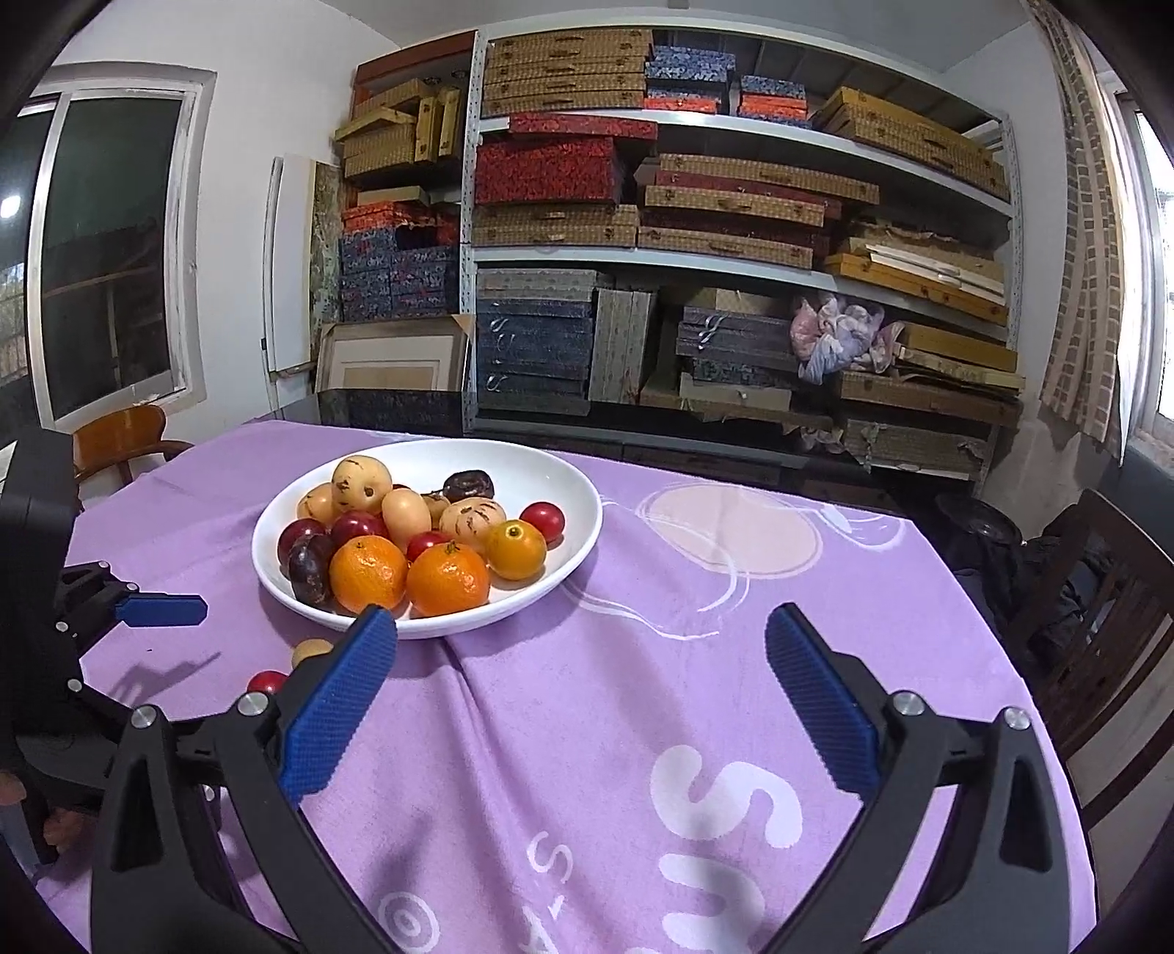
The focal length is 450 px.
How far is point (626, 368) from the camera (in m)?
1.405
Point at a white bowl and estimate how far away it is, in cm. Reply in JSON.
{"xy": [523, 475], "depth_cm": 39.2}
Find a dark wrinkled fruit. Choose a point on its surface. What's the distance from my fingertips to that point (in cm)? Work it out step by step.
Where the fingertips would meet: pixel (583, 608), depth ≈ 12.9 cm
Dark wrinkled fruit: pixel (462, 485), depth ≈ 35.0 cm
Forward = object depth − fingertip depth = 35.0 − 12.9 = 22.1 cm
Right of the fingertips ≈ -9.4 cm
Down from the fingertips ≈ -3.5 cm
Straight-line distance = √(forward² + right² + down²) = √(22.1² + (-9.4)² + (-3.5)²) = 24.3 cm
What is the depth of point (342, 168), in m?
1.307
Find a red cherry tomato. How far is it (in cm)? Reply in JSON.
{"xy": [266, 680], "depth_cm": 16.5}
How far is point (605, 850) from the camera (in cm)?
13.3
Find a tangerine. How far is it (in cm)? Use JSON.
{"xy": [450, 574], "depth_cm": 22.7}
